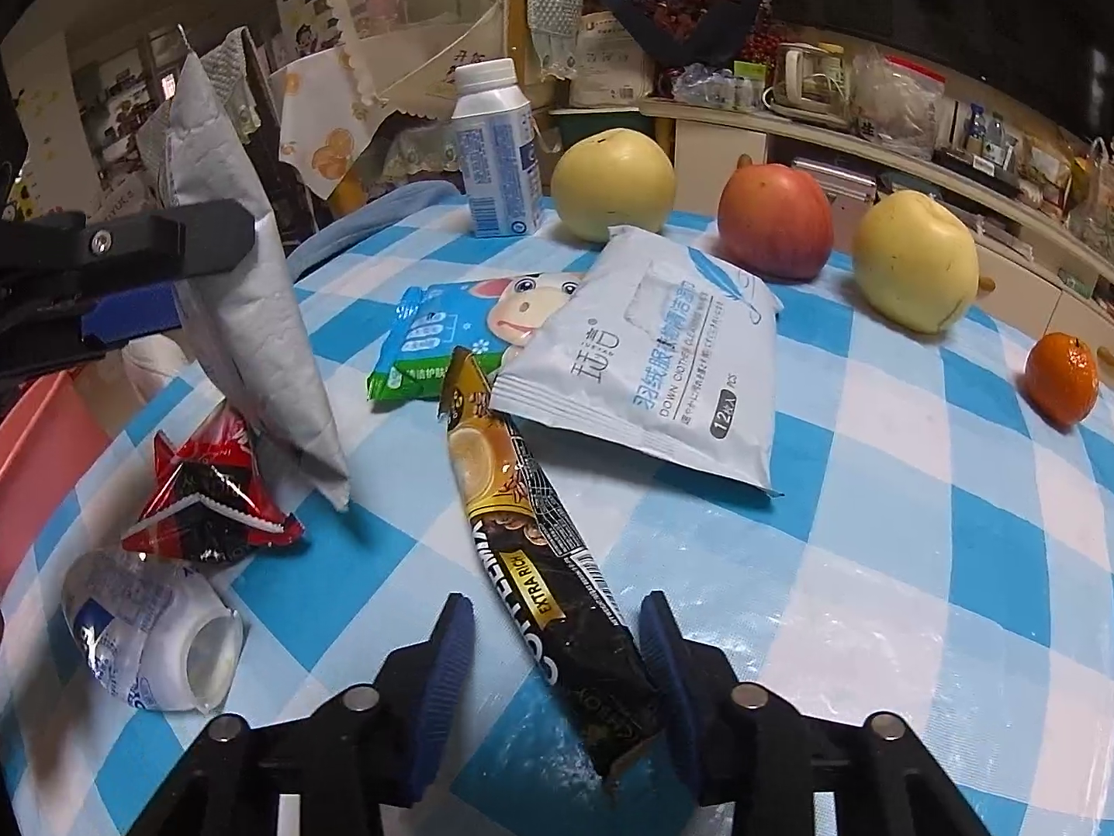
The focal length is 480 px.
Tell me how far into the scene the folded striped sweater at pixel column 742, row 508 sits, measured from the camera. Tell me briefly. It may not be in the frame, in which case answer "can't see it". can't see it
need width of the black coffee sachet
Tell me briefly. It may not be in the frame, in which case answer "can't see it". The black coffee sachet is roughly 28 mm across.
